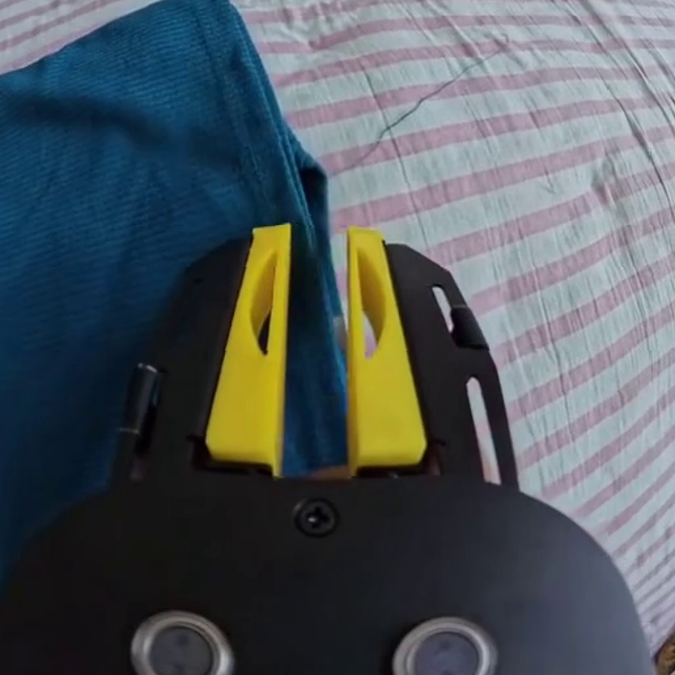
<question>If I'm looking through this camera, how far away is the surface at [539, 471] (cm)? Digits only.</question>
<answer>24.9</answer>
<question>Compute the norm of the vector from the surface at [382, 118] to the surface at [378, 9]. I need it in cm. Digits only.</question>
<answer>12.3</answer>
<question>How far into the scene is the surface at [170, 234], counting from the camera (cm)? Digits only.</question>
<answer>20.3</answer>
